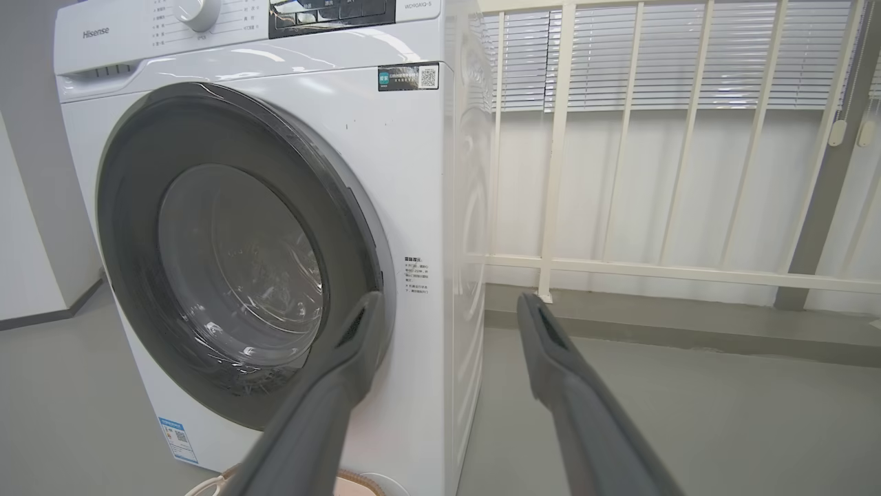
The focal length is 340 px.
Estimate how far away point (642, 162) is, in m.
1.24
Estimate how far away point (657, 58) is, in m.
1.08
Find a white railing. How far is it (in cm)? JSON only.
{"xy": [720, 274], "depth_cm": 117.5}
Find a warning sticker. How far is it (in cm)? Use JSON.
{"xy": [414, 266], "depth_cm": 40.9}
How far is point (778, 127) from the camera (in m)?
1.07
